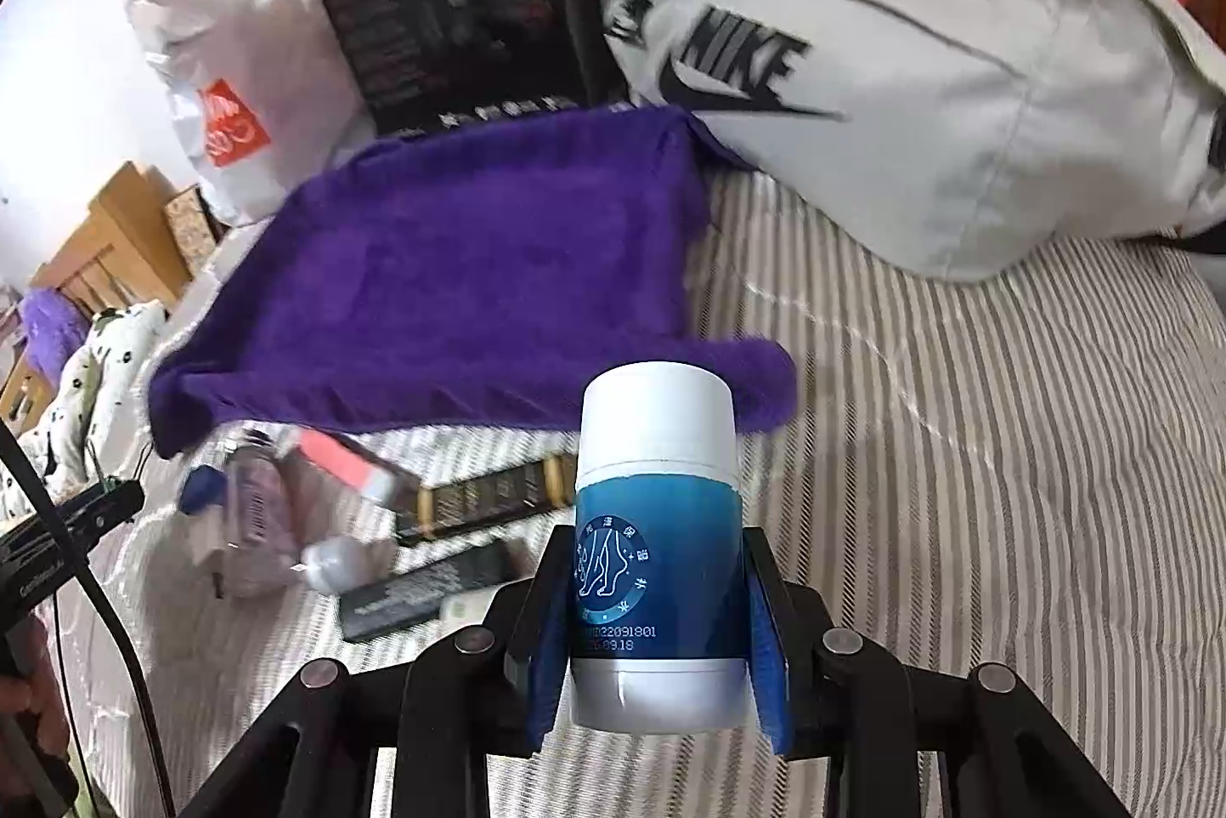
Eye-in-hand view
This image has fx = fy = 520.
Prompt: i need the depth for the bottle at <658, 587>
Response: 0.09 m

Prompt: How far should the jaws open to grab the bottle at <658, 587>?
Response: 0.03 m

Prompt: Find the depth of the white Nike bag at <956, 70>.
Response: 0.14 m

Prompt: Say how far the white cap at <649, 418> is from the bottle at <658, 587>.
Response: 0.03 m

